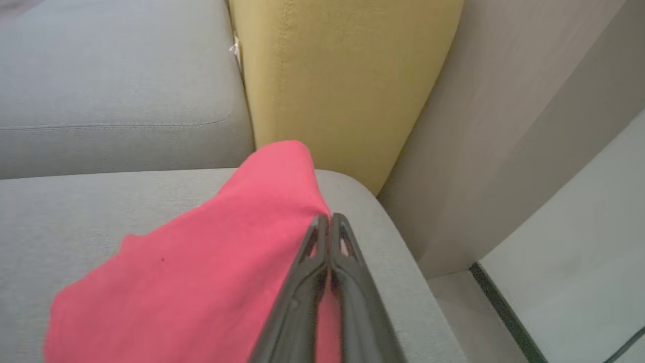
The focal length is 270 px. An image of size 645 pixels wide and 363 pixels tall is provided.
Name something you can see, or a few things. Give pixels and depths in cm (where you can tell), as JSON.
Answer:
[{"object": "dark cable", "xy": [630, 342]}, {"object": "yellow backrest", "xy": [337, 67], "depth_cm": 39.6}, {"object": "red garment", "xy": [196, 277]}]

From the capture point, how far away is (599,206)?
18.08 inches

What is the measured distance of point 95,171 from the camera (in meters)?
0.437

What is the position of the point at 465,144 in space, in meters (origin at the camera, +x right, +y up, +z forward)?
(0.241, 0.063, 0.447)

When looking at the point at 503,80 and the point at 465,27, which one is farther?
the point at 465,27

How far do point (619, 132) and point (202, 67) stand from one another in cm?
81.8

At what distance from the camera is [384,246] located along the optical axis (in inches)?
13.35

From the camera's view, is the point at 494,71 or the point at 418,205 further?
the point at 418,205

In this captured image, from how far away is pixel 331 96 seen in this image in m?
0.425

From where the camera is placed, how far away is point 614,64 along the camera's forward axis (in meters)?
0.297

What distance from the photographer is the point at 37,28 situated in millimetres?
635

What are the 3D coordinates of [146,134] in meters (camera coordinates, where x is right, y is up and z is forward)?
(-0.298, 0.079, 0.454)

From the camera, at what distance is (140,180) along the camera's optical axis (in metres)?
0.338

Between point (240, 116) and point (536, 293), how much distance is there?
0.769 metres

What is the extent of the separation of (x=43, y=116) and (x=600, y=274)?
1014 mm

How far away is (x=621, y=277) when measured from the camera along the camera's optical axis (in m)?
0.427

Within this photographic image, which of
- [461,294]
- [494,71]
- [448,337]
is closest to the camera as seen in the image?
[448,337]

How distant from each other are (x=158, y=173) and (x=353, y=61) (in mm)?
315
